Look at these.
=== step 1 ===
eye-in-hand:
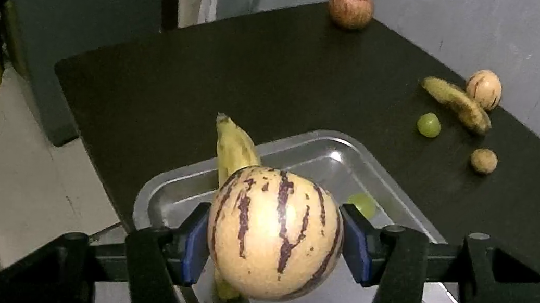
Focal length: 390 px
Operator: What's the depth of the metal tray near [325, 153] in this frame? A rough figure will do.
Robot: 35 cm.
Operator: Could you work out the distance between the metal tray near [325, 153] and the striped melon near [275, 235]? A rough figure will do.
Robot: 24 cm.
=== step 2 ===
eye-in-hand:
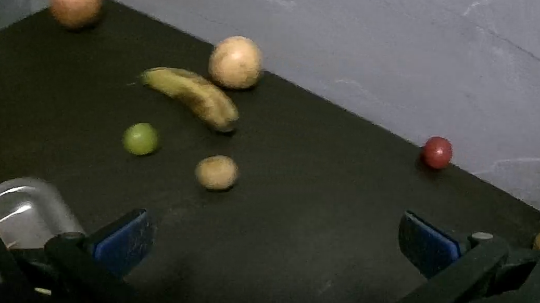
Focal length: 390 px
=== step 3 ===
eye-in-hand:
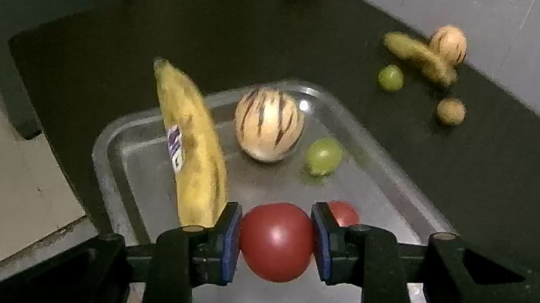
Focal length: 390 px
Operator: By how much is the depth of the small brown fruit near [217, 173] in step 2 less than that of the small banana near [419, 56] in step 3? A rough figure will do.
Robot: 14 cm.
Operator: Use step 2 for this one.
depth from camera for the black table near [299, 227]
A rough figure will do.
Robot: 29 cm.
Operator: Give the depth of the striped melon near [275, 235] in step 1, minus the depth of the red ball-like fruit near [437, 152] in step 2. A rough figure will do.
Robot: -23 cm.
